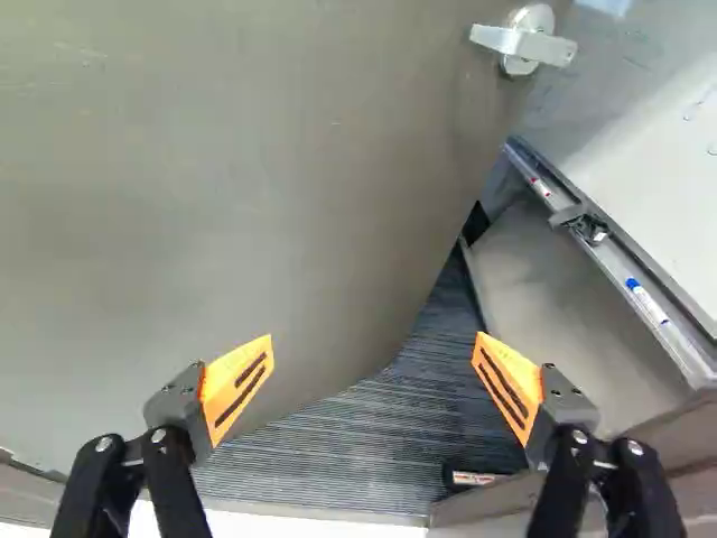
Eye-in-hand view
> Estimate how far from the lens the blue-capped marker at pixel [646, 303] is.
559 mm
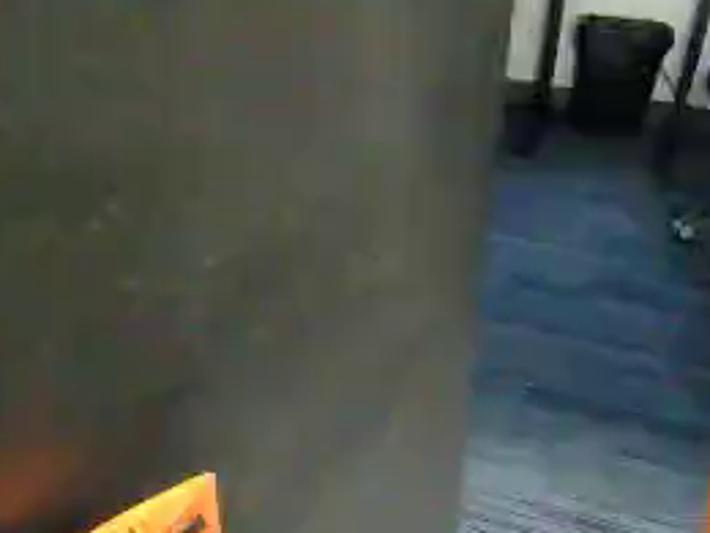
> Estimate how far from the lens the point at [498, 282] is.
1782 mm
